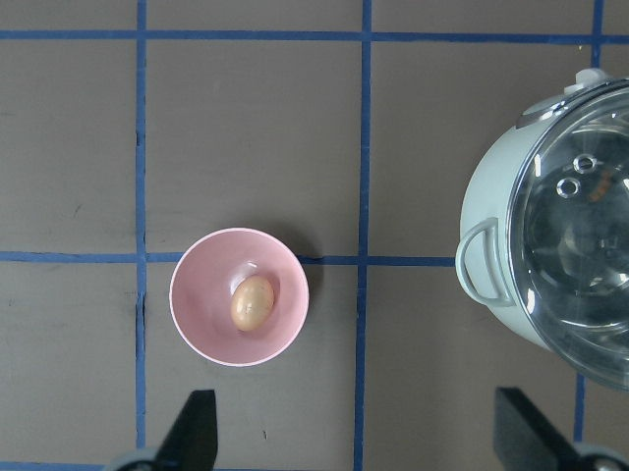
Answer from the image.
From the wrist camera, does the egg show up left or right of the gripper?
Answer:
left
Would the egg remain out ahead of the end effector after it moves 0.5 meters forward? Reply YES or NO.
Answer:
NO
